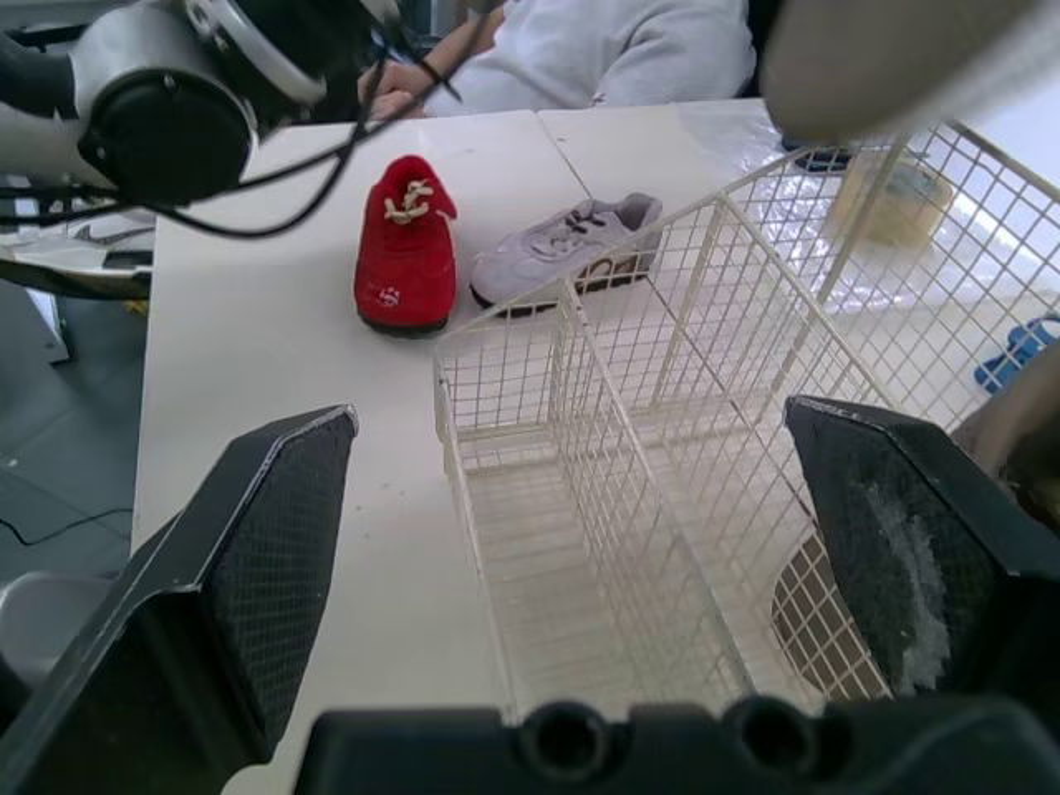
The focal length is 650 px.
gripper aperture needed for the red shoe @ (406, 260)? [centimeters] Format: JSON Answer: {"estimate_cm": 6.5}
Taking depth into account, what's the distance between the small grey shoe @ (580, 240) and the red shoe @ (406, 260)? [centimeters] Format: JSON Answer: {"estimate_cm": 12.7}
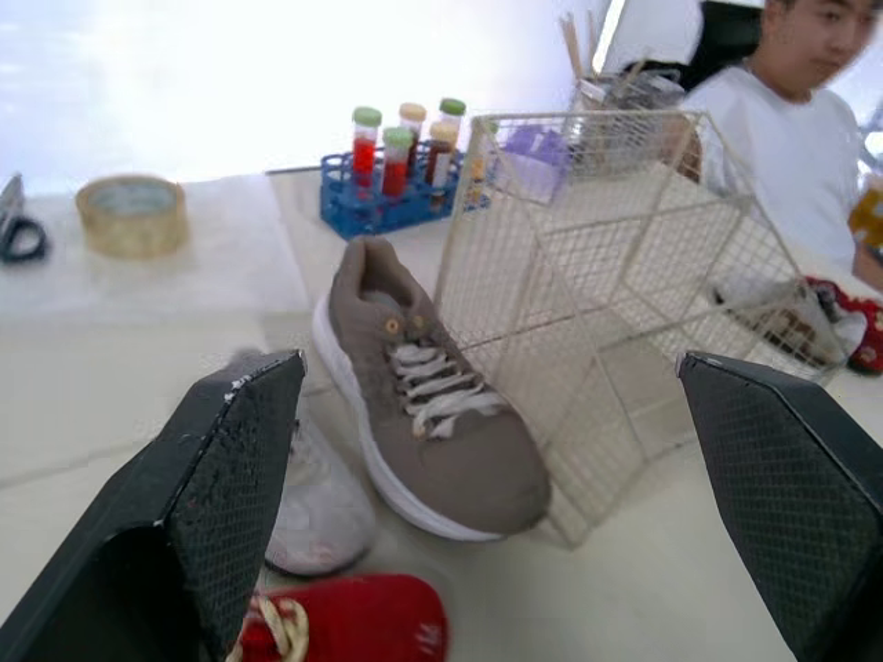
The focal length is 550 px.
gripper aperture needed for the small grey shoe @ (451, 455)? [centimeters] Format: JSON Answer: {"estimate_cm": 9.5}
Taking depth into account, what's the distance between the tape roll @ (133, 214) and the sole @ (396, 495)? [centimeters] Format: JSON Answer: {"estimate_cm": 38.9}
